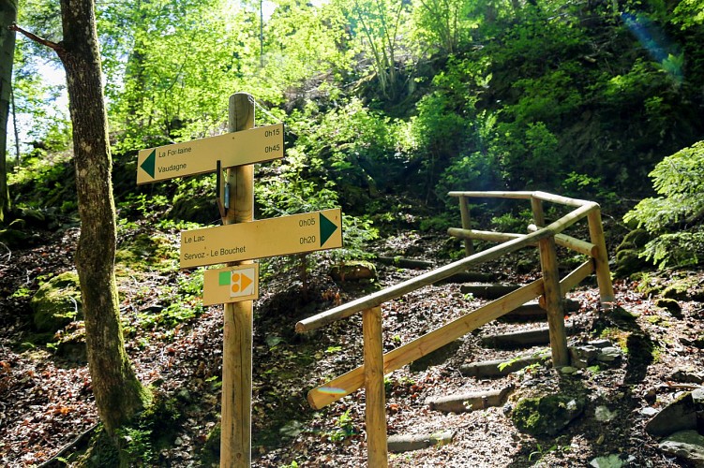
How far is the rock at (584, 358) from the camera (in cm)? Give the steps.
Opposite edges: (569, 353), (597, 353)
Physical size ~ 23.4 cm
Size in pixels = 597 - 569 = 28 px
Focal length ~ 540 px
Depth = focal length * physical size / size in pixels = 540 * 23.4 / 28 = 451.3 cm
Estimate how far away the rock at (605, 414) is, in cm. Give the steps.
Opposite edges: (594, 414), (616, 414)
Physical size ~ 15.8 cm
Size in pixels = 616 - 594 = 22 px
Depth = focal length * physical size / size in pixels = 540 * 15.8 / 22 = 387.8 cm
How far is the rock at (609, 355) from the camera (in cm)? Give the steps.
Opposite edges: (596, 355), (621, 353)
Physical size ~ 20.3 cm
Size in pixels = sqrt((621 - 596)**2 + (355 - 353)**2) = 25 px
Depth = focal length * physical size / size in pixels = 540 * 20.3 / 25 = 438.5 cm
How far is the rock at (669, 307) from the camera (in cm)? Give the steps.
Opposite edges: (657, 300), (682, 315)
Physical size ~ 28.4 cm
Size in pixels = sqrt((682 - 657)**2 + (315 - 300)**2) = 29 px
Depth = focal length * physical size / size in pixels = 540 * 28.4 / 29 = 528.8 cm
